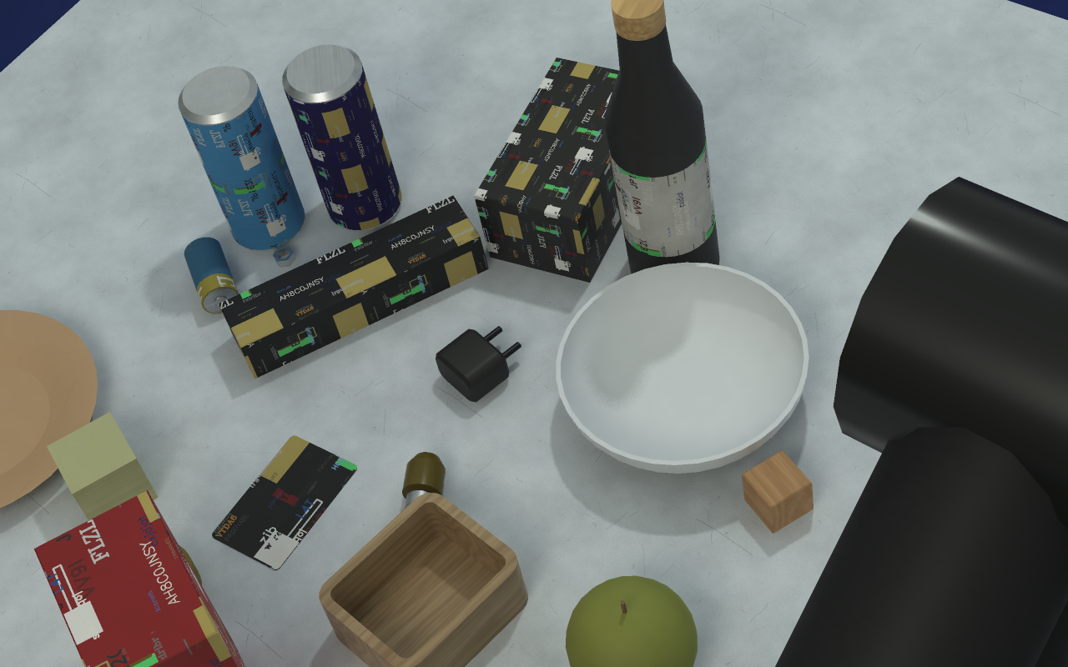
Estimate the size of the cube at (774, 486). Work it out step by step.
Physical size: about 3.9 cm
Endpoints: (760, 462), (795, 519)
Apparent size = sqrt((795 - 760)^2 + (519 - 462)^2) = 67 px
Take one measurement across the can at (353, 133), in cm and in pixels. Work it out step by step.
Physical size: about 5.2 cm
Endpoints: (306, 150), (380, 125)
Apparent size = sqrt((380 - 306)^2 + (150 - 125)^2) = 78 px
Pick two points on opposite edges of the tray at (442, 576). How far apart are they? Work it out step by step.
Physical size: about 10.3 cm
Endpoints: (360, 659), (488, 531)
Apparent size = sqrt((488 - 360)^2 + (659 - 531)^2) = 181 px
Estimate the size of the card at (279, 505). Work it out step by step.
Physical size: about 8.5 cm
Endpoints: (243, 553), (324, 450)
Apparent size = sqrt((324 - 243)^2 + (553 - 450)^2) = 131 px
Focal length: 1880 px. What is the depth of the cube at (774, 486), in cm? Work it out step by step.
Depth = focal length * physical size / apparent size = 1880 * 3.9 / 67 = 109.4 cm
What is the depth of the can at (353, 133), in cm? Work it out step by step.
Depth = focal length * physical size / apparent size = 1880 * 5.2 / 78 = 125.3 cm
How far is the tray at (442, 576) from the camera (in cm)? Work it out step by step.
Depth = focal length * physical size / apparent size = 1880 * 10.3 / 181 = 107.0 cm
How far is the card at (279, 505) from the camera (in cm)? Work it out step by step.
Depth = focal length * physical size / apparent size = 1880 * 8.5 / 131 = 122.0 cm
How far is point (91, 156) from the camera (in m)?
1.395
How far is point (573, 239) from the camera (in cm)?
121.6
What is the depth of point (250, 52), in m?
1.439
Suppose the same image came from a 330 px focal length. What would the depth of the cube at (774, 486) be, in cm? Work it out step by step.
Depth = focal length * physical size / apparent size = 330 * 3.9 / 67 = 19.2 cm
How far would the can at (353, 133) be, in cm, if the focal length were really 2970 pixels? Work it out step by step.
Depth = focal length * physical size / apparent size = 2970 * 5.2 / 78 = 198.0 cm
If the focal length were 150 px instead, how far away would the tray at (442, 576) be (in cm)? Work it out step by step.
Depth = focal length * physical size / apparent size = 150 * 10.3 / 181 = 8.5 cm
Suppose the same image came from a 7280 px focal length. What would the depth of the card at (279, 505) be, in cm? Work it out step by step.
Depth = focal length * physical size / apparent size = 7280 * 8.5 / 131 = 472.4 cm
